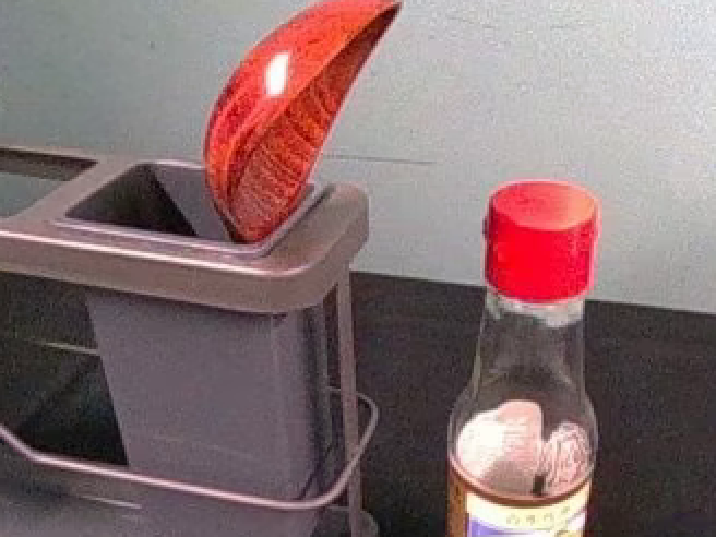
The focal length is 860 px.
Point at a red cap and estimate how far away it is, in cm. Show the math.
Location: (542, 221)
Endpoints: (541, 182), (541, 302)
Apparent span = 302 - 182 = 120 px
Real span ≈ 3.2 cm
Depth = focal length × real span / apparent span = 860 × 3.2 / 120 = 22.9 cm
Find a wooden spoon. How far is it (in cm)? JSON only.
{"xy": [280, 101], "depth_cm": 17.1}
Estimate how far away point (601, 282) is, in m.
0.847
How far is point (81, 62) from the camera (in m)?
0.818
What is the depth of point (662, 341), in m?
0.482
